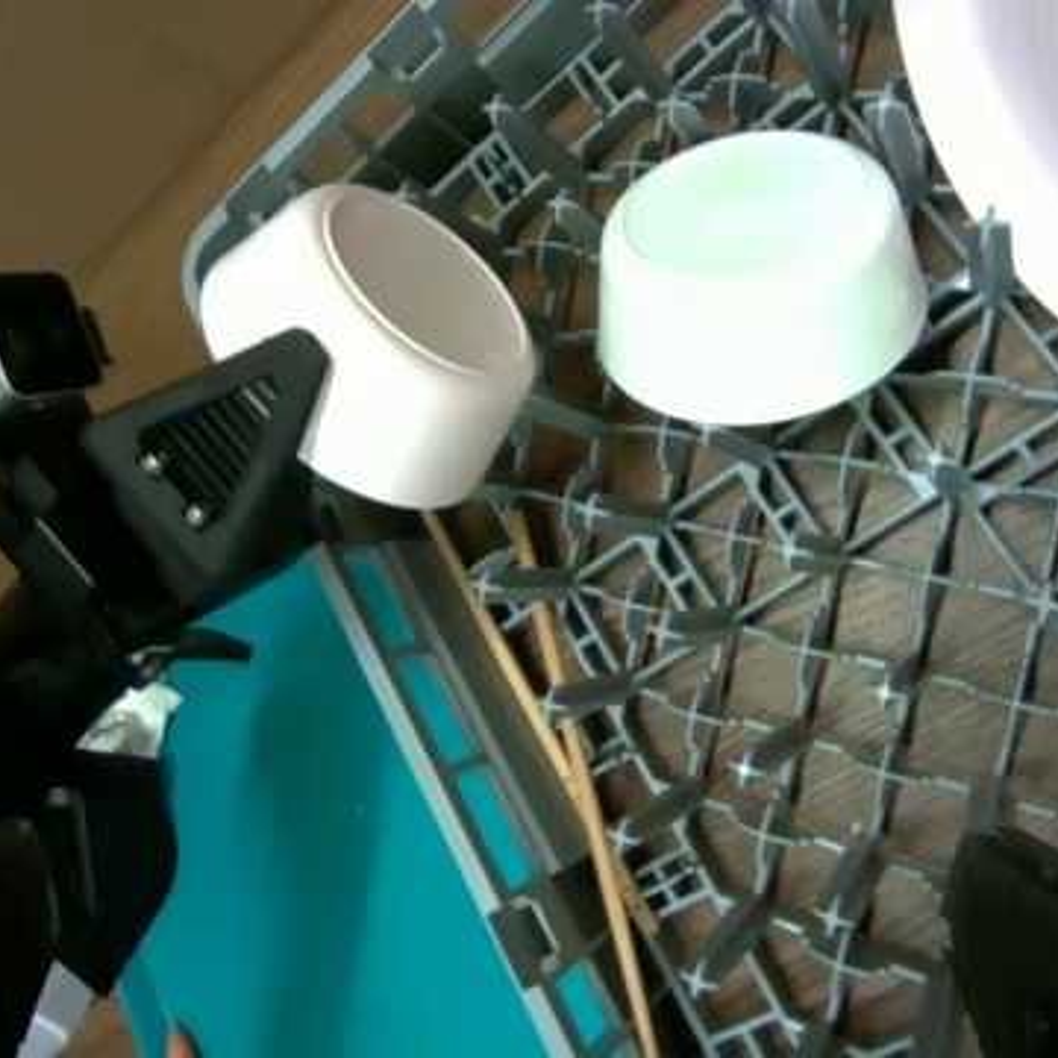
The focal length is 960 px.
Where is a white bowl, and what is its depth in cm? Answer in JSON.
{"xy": [759, 268], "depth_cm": 31.5}
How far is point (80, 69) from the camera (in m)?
0.504
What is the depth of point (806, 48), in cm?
37.2
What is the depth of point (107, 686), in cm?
32.6
